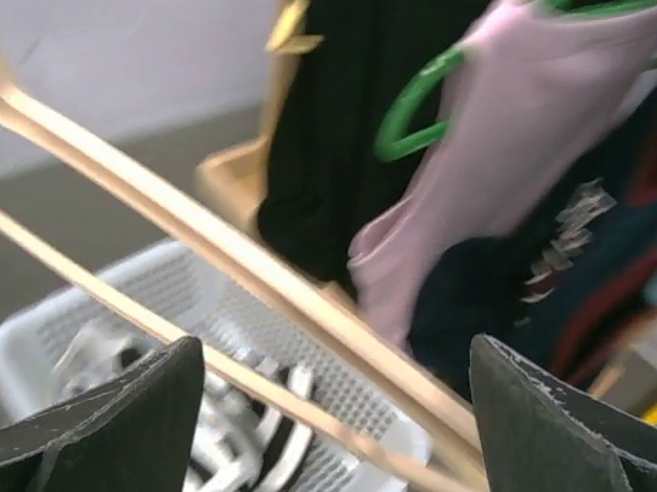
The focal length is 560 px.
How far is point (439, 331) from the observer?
0.563 meters

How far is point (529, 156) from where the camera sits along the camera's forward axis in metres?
0.475

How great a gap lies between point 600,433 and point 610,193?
0.492 metres

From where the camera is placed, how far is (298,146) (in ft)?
1.839

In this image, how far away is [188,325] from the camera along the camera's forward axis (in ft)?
2.135

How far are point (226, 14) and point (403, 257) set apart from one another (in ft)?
2.148

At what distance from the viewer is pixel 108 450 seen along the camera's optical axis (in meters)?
0.088

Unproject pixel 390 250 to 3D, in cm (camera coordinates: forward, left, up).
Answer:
(44.4, -5.0, -0.4)

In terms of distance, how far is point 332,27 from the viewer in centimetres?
40.8

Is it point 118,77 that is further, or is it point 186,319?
point 118,77

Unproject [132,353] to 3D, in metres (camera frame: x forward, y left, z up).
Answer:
(0.545, 0.191, -0.106)

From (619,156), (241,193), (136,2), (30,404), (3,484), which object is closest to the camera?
(3,484)

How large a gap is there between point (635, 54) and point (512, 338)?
0.818 feet

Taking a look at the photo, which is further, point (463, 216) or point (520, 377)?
point (463, 216)

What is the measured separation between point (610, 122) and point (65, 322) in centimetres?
55.5

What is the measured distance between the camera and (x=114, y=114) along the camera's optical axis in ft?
3.053

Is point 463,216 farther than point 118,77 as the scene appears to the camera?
No

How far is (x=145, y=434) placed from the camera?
0.342 ft

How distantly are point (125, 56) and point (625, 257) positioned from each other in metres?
0.783

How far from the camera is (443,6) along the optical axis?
39.9 cm

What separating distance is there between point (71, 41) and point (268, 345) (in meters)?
0.533

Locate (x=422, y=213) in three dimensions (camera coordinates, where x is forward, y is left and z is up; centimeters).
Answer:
(42.9, -7.3, 2.5)

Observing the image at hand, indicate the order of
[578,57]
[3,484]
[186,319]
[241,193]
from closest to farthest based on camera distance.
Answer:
[3,484]
[578,57]
[186,319]
[241,193]
